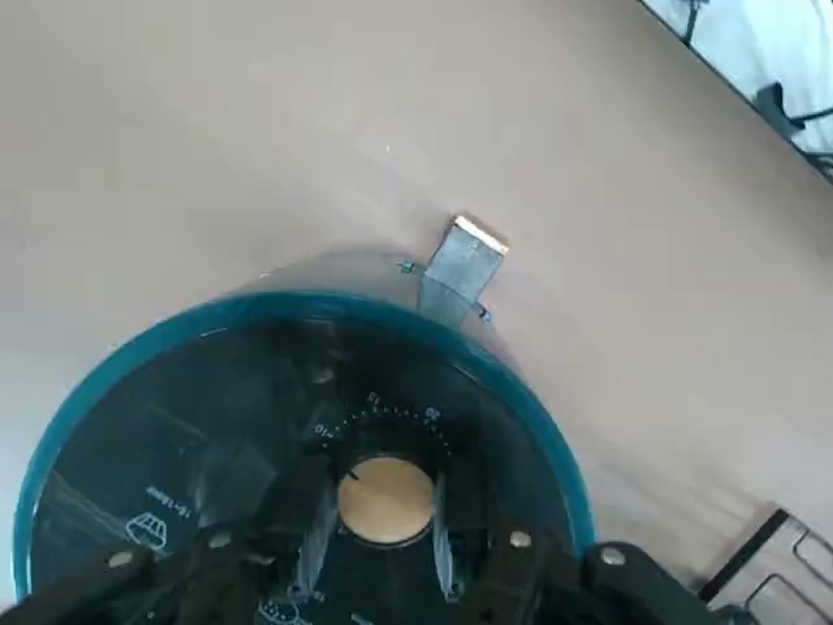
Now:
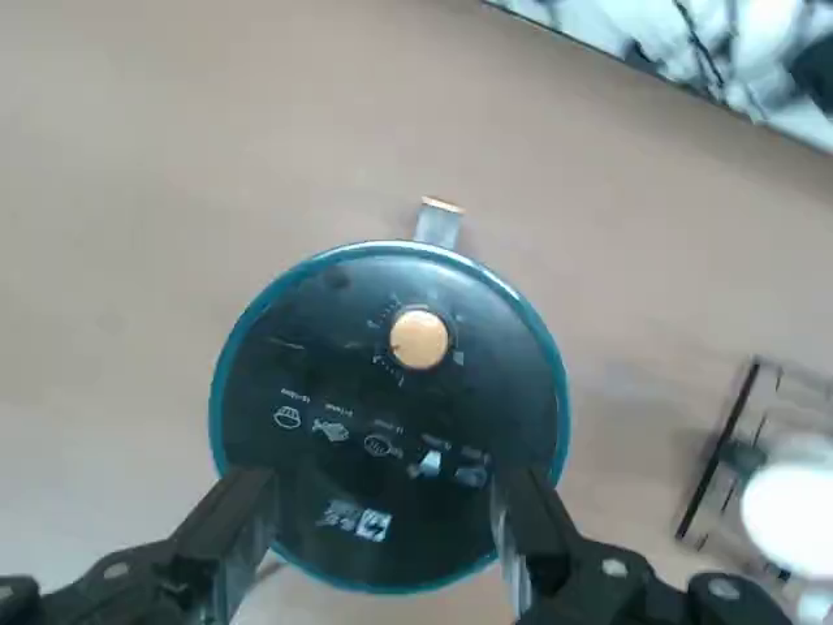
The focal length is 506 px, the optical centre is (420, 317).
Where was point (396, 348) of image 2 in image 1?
[346, 500]
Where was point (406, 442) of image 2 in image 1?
[324, 616]
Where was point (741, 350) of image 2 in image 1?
[767, 494]
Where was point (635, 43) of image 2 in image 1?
[776, 85]
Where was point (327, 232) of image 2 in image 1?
[322, 208]
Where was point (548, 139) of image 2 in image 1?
[630, 177]
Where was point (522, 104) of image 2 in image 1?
[613, 123]
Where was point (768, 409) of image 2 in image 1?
[777, 568]
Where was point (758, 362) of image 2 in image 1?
[786, 511]
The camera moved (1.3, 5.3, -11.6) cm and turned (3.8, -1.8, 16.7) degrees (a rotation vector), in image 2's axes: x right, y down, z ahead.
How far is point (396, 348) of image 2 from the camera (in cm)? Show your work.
In image 1: (346, 500)
Lens distortion: small
With the camera's turn undone = (346, 500) rotated by (-3.8, 1.8, -16.7) degrees = (422, 550)
Disparity in y = 550 - 348 = 202 px
Pixels from centre = 550 - 317 = 233 px
Depth = (focal length * move down - pixels from centre * move ahead) / disparity = (506 * 5.3 - 233 * (-11.6)) / 202 = (2681.8 - (-2702.8)) / 202 = 5384.6 / 202 = 26.7 cm
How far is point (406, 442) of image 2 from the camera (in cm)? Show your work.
In image 1: (324, 616)
Lens distortion: small
With the camera's turn undone = (324, 616) rotated by (-3.8, 1.8, -16.7) degrees = (435, 675)
Disparity in y = 675 - 442 = 233 px
Pixels from centre = 675 - 317 = 358 px
Depth = (focal length * move down - pixels from centre * move ahead) / disparity = (506 * 5.3 - 358 * (-11.6)) / 233 = (2681.8 - (-4152.8)) / 233 = 6834.6 / 233 = 29.3 cm
